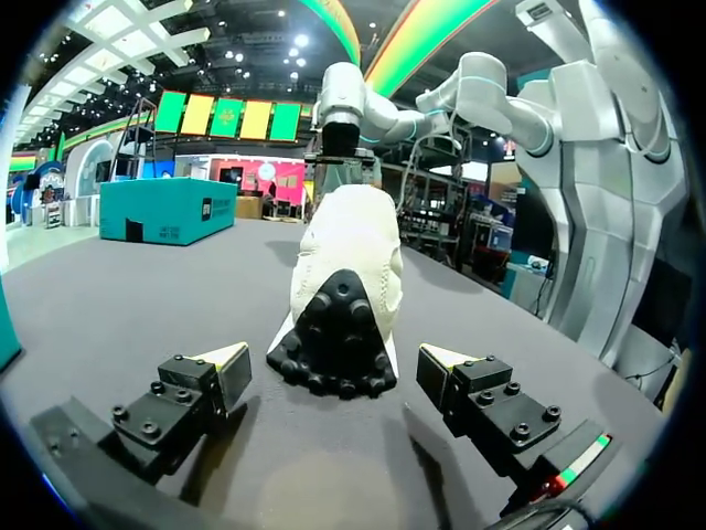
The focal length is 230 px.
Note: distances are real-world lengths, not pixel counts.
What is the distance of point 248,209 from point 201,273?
3.34 metres

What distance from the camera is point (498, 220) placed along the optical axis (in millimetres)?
4148

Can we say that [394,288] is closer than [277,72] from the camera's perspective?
Yes

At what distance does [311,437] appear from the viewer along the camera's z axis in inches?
3.74

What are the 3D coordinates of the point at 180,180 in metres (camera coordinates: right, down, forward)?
(-0.324, -0.165, 0.355)

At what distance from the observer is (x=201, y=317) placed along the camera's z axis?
0.18m

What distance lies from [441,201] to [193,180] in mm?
2898

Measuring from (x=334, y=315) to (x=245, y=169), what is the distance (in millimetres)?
5974

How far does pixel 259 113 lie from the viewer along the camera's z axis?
448.1 cm

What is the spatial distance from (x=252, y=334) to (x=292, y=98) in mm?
6394

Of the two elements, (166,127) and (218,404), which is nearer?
(218,404)

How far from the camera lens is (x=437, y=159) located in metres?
2.56

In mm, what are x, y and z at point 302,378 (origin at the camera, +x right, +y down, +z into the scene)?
(-26, 71, 133)

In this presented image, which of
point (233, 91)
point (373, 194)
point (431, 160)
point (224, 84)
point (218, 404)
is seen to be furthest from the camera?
point (233, 91)

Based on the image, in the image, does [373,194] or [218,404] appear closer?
[218,404]

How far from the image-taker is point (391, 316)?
0.427 feet

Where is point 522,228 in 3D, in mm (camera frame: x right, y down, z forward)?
(1000, -204, 1028)

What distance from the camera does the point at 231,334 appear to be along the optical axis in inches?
6.78

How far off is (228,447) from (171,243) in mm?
456

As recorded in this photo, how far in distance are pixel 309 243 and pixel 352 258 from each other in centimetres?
2.7

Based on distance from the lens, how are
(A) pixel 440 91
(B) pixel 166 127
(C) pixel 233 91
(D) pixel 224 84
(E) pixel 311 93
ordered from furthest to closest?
(E) pixel 311 93 > (C) pixel 233 91 > (D) pixel 224 84 > (B) pixel 166 127 > (A) pixel 440 91

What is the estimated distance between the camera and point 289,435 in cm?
9.4

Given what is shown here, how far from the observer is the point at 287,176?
5.33 m
